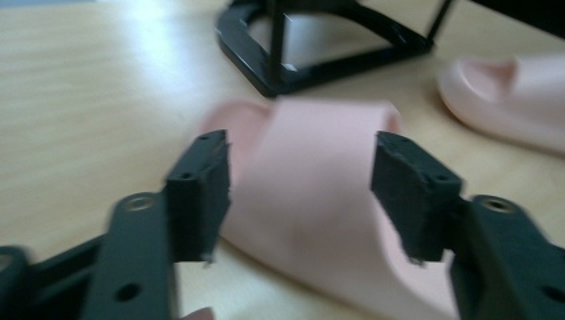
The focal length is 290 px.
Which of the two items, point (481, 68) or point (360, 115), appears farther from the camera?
point (481, 68)

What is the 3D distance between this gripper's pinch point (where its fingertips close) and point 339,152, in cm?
5.6

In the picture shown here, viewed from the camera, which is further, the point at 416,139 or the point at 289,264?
the point at 416,139

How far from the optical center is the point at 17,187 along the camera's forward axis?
0.197m

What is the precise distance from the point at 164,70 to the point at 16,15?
0.220 m

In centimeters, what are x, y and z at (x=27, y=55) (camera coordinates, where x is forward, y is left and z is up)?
(30.3, 26.9, 11.1)

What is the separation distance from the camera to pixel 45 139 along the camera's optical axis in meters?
0.228

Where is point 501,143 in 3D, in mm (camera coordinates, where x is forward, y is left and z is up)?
(280, -214, 17)

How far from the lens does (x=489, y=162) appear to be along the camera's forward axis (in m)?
0.260

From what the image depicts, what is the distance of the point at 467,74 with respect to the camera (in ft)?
0.971

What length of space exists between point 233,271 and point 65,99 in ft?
0.745

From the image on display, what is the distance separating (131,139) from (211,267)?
0.132 meters

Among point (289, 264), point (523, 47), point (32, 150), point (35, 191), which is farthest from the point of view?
point (523, 47)

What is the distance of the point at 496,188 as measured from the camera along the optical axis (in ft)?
0.783

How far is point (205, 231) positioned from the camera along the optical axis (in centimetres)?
8.1

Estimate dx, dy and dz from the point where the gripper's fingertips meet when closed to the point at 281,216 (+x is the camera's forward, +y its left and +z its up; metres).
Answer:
(0.049, 0.005, -0.035)

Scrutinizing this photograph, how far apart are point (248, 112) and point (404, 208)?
0.500 ft

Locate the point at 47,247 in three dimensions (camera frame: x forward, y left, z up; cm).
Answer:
(17.2, 14.1, -5.2)

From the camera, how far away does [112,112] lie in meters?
0.257

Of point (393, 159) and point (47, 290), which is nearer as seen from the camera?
point (47, 290)

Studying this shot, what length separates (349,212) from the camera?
0.484 ft

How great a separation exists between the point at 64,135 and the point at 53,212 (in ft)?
0.251

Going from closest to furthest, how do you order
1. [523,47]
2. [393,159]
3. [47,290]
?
[47,290] < [393,159] < [523,47]

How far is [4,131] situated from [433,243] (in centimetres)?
30.7

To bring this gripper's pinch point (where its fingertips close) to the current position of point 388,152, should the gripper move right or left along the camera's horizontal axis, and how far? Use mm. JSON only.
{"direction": "right", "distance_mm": 31}

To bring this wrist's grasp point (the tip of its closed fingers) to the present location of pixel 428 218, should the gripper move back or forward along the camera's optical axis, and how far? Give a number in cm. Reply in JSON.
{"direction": "back", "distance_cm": 3.0}

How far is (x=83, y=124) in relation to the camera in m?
0.243
